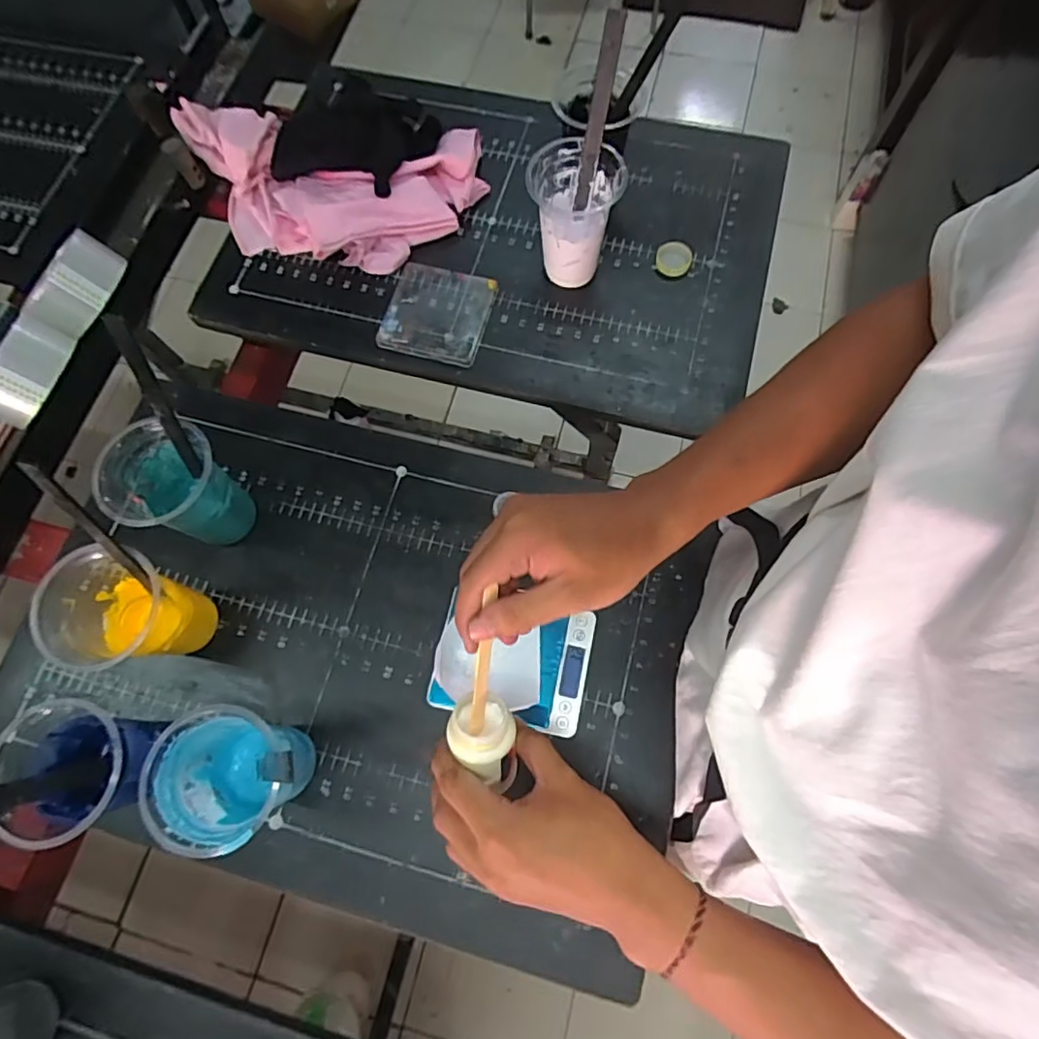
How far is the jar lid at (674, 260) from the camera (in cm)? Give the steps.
Edge pixels: (654, 260), (693, 260)
Physical size ≈ 4.2 cm
Apparent size = 693 − 654 = 39 px
Focal length ≈ 580 px
Distance = focal length × physical size / apparent size = 580 × 4.2 / 39 = 62.5 cm
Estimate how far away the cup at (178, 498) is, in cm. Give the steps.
Edge pixels: (93, 499), (253, 500)
Physical size ≈ 13.7 cm
Apparent size = √((253 − 93)² + (500 − 499)²) = 160 px
Distance = focal length × physical size / apparent size = 580 × 13.7 / 160 = 49.7 cm
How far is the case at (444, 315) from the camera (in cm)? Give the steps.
Edge pixels: (389, 302), (485, 327)
Physical size ≈ 10.6 cm
Apparent size = √((485 − 389)² + (327 − 302)²) = 99 px
Distance = focal length × physical size / apparent size = 580 × 10.6 / 99 = 62.1 cm
